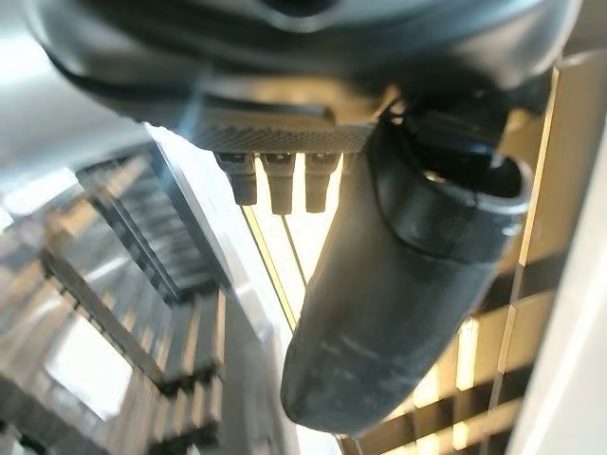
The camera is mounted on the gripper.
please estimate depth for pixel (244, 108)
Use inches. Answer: 2.2
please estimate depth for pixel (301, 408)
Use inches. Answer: 3.7
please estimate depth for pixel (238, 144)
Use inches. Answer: 2.8
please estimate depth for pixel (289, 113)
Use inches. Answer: 2.2
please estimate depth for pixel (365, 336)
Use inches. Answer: 2.8
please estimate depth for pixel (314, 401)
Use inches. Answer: 3.5
